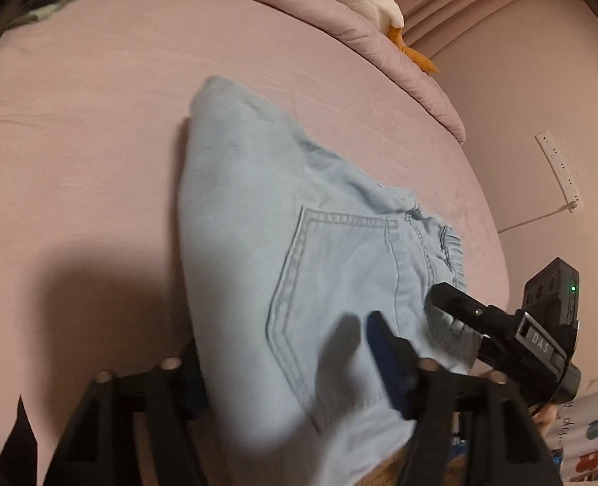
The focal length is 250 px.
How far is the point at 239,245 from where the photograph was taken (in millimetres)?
86

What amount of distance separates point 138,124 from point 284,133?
89 millimetres

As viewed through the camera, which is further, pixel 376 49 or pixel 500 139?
pixel 500 139

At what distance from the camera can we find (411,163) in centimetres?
32.4

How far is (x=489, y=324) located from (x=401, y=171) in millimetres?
224

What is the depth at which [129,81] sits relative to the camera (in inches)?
4.64

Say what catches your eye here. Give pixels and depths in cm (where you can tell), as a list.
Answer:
- wall socket strip [560, 165]
- light blue denim pants [271, 247]: 9.4 cm

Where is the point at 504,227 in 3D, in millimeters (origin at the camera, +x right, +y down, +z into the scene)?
(988, -89, 902)

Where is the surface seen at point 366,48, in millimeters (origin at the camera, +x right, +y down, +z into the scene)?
(156, -467, 444)

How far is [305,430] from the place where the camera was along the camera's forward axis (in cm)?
7.6

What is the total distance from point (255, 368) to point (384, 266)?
107mm

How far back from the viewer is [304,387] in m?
0.085

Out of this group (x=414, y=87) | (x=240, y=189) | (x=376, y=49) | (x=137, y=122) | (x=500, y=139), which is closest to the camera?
(x=240, y=189)

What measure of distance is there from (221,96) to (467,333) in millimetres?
241

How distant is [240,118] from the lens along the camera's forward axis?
0.102 m

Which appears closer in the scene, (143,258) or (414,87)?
(143,258)

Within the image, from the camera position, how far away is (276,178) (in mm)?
108

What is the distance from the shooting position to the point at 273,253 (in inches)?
3.70
